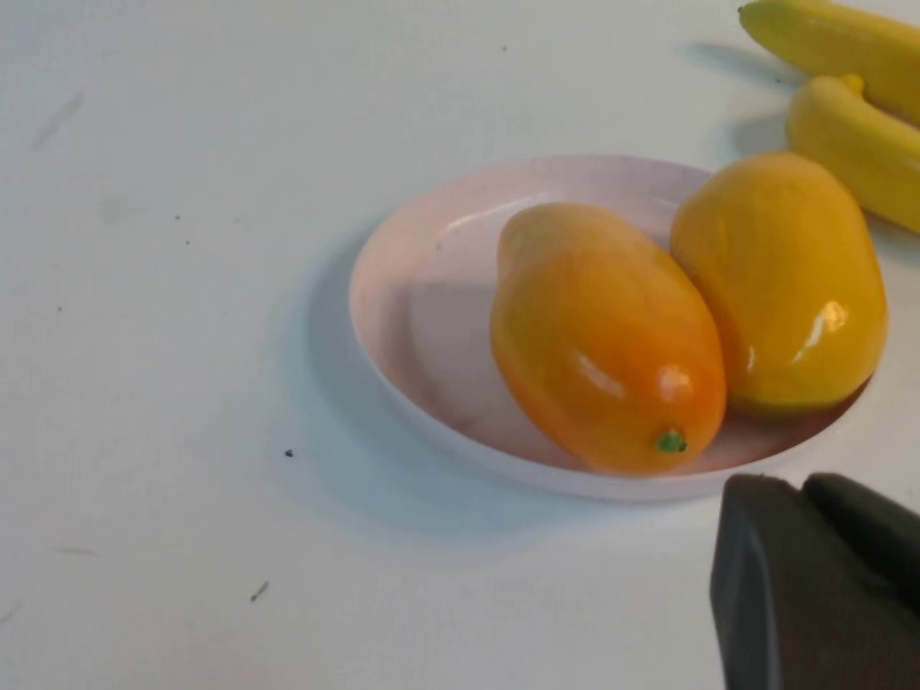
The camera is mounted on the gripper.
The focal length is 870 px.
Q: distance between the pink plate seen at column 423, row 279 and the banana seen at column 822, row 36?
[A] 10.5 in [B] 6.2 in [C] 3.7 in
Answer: A
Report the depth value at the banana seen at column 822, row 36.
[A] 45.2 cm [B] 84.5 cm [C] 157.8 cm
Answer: A
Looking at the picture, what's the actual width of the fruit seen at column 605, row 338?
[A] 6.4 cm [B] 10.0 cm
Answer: A
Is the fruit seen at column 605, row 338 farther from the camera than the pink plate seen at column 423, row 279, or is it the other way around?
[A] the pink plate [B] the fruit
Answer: A
